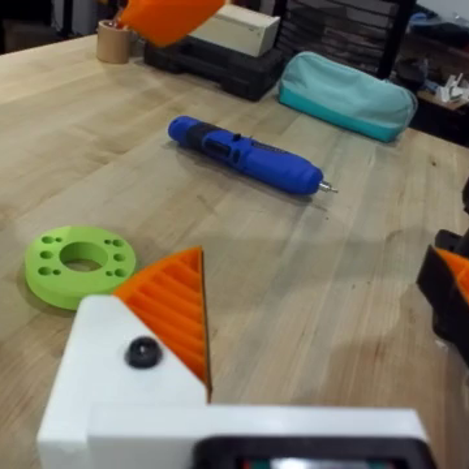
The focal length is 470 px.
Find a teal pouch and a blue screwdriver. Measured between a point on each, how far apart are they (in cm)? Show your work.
Teal pouch: at (344, 90), depth ≈ 81.2 cm
Blue screwdriver: at (245, 154), depth ≈ 57.8 cm
Difference in the image plane ≈ 24.3 cm
Depth difference = 81.2 − 57.8 = 23.4 cm
Distance = √(difference in the image plane² + depth difference²) = √(24.3² + 23.4²) = 33.7 cm
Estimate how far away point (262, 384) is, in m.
0.34
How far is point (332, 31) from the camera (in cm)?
171.9
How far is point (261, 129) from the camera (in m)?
0.74
